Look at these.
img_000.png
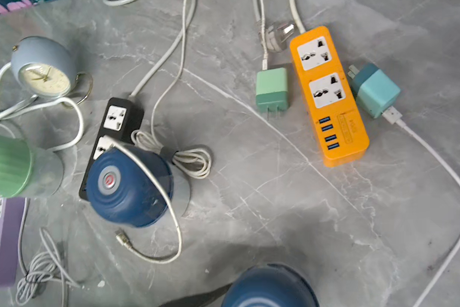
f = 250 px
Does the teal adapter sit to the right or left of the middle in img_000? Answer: right
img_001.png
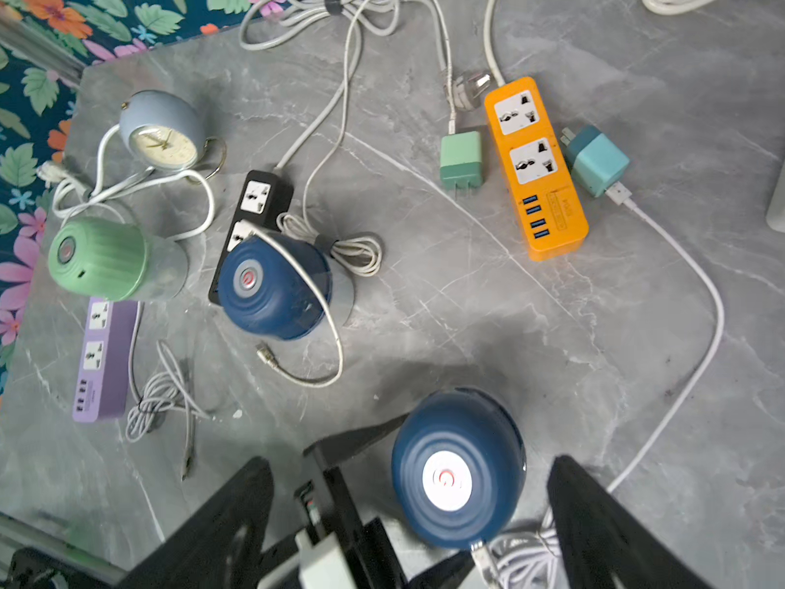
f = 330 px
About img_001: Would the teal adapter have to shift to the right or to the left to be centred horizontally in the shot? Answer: left
